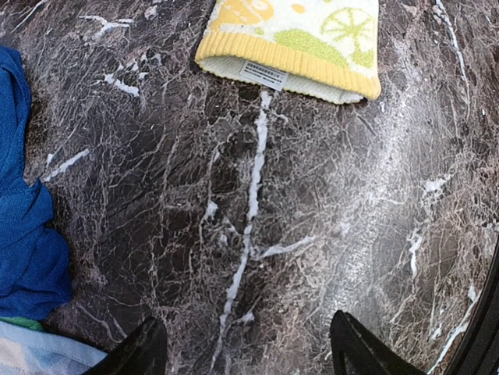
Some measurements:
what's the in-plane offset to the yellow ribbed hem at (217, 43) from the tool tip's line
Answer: 0.7 in left and 4.2 in up.
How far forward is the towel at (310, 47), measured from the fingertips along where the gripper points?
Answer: 4.4 in.
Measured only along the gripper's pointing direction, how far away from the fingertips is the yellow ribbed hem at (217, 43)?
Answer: 4.1 in.
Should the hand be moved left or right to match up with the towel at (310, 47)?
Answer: Right.
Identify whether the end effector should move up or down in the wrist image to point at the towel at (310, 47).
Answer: Up.
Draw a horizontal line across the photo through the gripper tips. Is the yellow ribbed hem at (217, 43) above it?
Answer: Yes.
